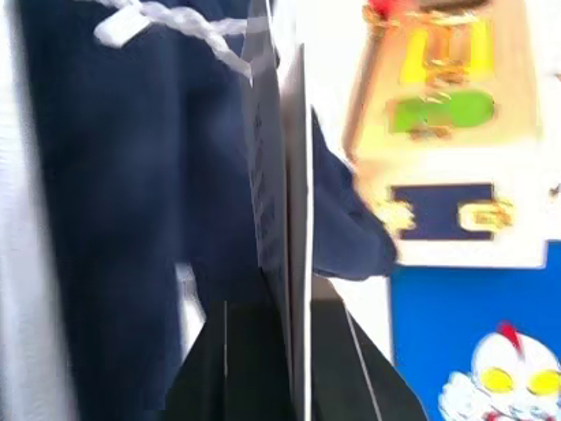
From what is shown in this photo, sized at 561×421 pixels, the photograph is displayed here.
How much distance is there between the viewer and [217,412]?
6.2 cm

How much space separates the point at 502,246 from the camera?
0.450 m

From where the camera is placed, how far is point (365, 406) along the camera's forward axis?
6.3cm

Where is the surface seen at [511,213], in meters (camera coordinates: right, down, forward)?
(0.174, 0.003, 0.429)

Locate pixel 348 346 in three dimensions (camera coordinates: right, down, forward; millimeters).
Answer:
(9, 18, 71)

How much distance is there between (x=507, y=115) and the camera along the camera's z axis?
421 mm

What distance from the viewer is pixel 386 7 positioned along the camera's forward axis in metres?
0.569

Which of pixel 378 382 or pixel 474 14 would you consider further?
pixel 474 14

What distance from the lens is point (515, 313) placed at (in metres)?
0.494

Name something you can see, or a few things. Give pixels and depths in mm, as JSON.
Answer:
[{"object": "wooden box", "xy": [449, 140], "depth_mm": 415}, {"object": "blue case", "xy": [504, 386], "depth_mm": 490}]

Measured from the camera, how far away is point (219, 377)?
0.065 m

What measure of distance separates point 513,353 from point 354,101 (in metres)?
0.262

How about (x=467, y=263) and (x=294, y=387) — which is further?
(x=467, y=263)

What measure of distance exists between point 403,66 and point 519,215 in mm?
163

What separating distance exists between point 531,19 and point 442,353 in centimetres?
31.2

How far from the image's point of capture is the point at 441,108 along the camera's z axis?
0.441m
